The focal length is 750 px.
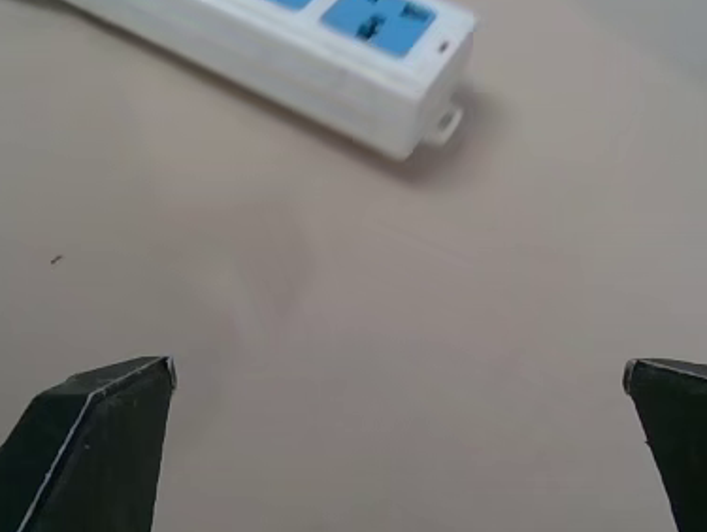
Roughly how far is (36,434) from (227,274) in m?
0.186

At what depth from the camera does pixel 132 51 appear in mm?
303

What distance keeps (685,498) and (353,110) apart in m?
0.212

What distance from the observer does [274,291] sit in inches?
9.99

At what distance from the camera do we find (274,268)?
0.849 ft

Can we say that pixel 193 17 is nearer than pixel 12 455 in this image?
No

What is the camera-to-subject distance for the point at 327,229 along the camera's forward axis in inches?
10.76

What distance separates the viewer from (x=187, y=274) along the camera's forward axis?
250mm

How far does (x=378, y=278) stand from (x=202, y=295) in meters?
0.062

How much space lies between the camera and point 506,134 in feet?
1.065

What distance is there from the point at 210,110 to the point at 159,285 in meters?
0.083

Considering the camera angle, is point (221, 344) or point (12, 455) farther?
point (221, 344)

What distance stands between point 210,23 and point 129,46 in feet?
0.159

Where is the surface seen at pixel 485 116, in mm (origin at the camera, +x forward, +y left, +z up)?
(329, -57, 65)

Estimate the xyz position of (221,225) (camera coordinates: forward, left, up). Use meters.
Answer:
(0.264, 0.047, 0.014)

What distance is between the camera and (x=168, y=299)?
243mm

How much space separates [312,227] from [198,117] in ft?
0.213

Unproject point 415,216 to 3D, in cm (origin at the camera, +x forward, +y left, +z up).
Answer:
(28.6, -2.4, 1.9)

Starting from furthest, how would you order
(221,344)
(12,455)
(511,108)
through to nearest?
1. (511,108)
2. (221,344)
3. (12,455)

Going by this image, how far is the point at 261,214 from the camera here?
270 millimetres

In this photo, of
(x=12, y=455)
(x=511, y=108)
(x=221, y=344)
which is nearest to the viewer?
(x=12, y=455)

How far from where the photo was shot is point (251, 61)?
0.280m
